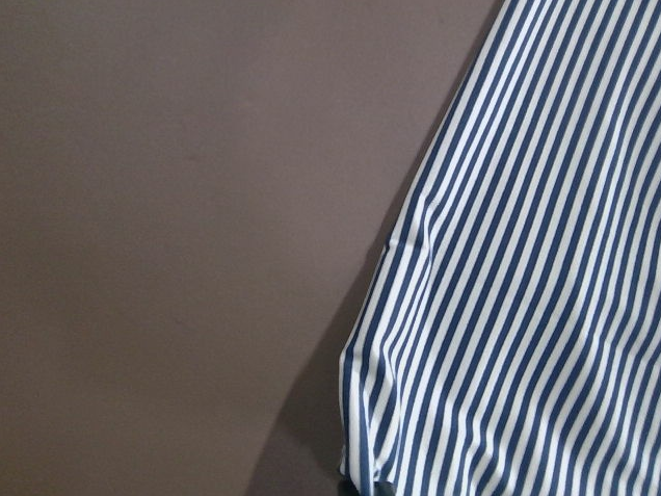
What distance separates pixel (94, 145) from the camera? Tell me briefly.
In camera coordinates, pixel (94, 145) has a depth of 0.20 m.
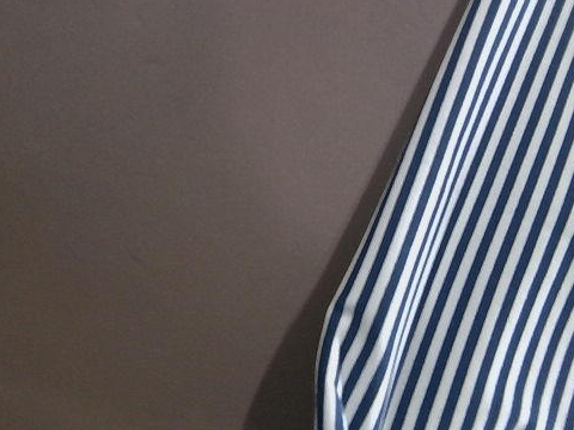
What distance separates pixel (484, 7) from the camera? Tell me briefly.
In camera coordinates, pixel (484, 7) has a depth of 0.19 m.
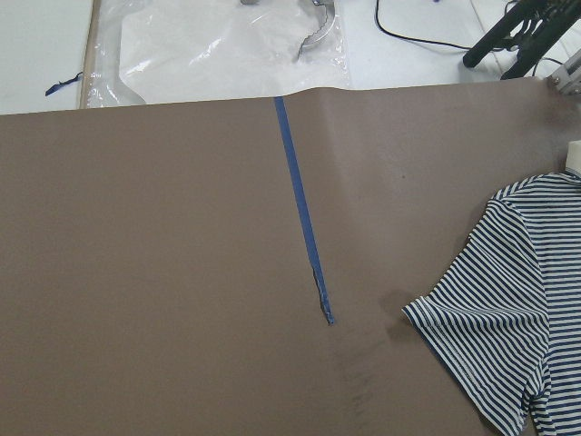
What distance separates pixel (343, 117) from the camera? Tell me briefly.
In camera coordinates, pixel (343, 117) has a depth of 0.48 m.
